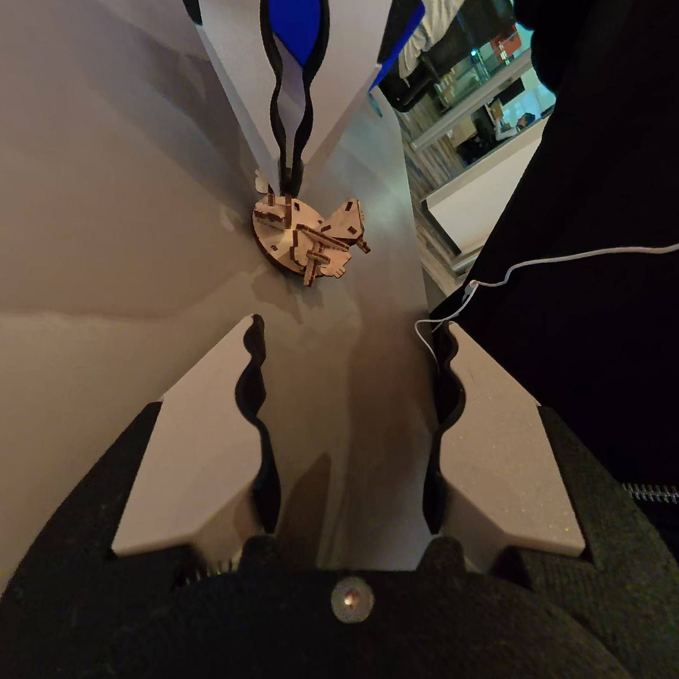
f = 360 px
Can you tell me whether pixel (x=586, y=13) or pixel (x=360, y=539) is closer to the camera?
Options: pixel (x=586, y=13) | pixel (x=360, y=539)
pixel (x=360, y=539)
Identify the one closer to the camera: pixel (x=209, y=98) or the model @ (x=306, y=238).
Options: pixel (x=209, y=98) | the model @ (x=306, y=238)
the model @ (x=306, y=238)
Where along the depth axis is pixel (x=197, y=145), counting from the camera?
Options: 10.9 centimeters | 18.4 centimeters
18.4 centimeters
